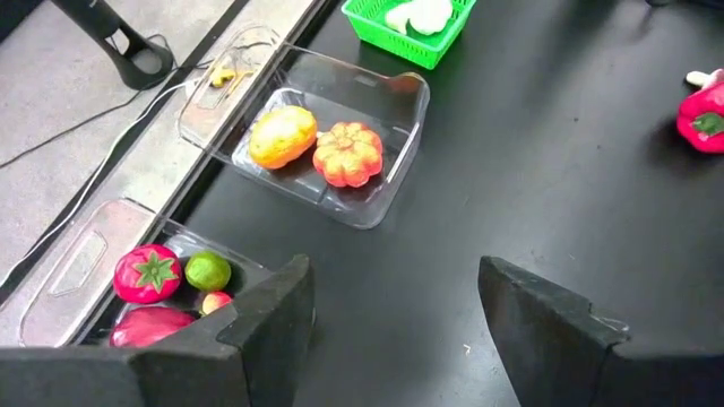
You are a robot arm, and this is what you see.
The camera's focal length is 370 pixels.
far object pixel (396,25) vs pixel (70,49) ... pixel (70,49)
pixel (98,143) camera range ... 1652 mm
measured depth of pixel (344,174) ... 418 mm
measured depth of pixel (394,34) ... 474 mm
lens-to-pixel (639,143) distance ... 438 mm
est. distance pixel (70,49) to pixel (98,143) ... 651 mm
depth of pixel (566,145) ... 449 mm
